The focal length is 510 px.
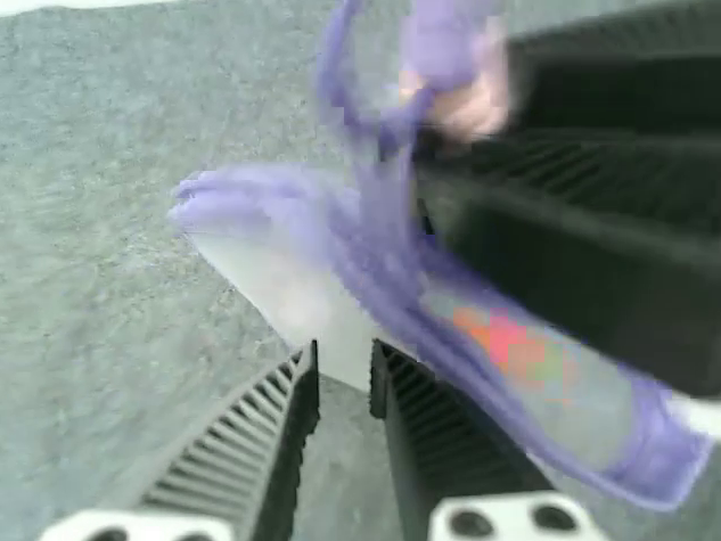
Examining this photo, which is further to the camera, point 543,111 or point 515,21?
point 515,21

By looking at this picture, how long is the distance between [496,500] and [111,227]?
0.328 meters

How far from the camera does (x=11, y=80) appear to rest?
0.393 meters

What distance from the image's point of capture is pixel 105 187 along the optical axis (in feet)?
1.164

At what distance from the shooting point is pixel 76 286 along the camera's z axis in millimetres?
319

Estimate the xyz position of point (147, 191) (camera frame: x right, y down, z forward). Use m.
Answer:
(-0.147, -0.054, 0.356)

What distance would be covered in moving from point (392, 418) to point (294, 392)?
2.1cm

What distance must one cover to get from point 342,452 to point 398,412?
196 millimetres

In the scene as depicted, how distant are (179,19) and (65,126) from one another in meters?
0.141

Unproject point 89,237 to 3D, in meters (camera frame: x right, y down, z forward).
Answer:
(-0.176, -0.021, 0.336)

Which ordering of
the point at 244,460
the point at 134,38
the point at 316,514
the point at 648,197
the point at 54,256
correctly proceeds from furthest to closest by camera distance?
the point at 134,38 → the point at 54,256 → the point at 316,514 → the point at 244,460 → the point at 648,197

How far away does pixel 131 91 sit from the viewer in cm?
39.8

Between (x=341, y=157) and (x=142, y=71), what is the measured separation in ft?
0.574

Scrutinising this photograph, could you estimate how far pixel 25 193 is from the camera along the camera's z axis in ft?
1.138

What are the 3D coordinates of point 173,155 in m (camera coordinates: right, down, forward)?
(-0.135, -0.083, 0.373)

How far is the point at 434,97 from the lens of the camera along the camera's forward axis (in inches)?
3.32

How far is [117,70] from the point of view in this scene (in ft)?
1.336

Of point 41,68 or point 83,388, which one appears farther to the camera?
point 41,68

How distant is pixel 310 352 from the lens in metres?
0.130

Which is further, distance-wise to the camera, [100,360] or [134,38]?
[134,38]

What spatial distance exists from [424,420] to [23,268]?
314 millimetres

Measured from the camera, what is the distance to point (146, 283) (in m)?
0.324

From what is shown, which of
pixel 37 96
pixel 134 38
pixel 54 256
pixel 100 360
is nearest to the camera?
pixel 100 360
